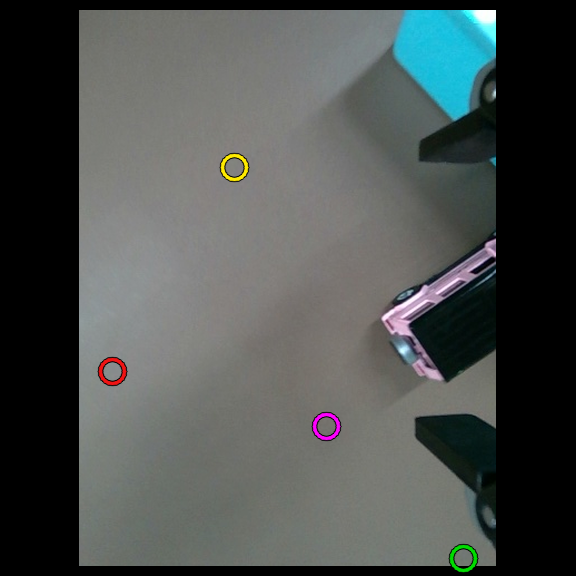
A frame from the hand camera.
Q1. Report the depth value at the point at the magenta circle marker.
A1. 12.3 inches

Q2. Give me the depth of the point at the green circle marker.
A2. 12.6 inches

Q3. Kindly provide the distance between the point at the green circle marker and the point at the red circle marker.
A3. 11.1 inches

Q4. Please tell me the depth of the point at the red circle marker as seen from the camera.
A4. 12.1 inches

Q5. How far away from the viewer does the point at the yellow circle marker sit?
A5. 11.7 inches

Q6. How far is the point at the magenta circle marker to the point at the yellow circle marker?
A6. 7.6 inches

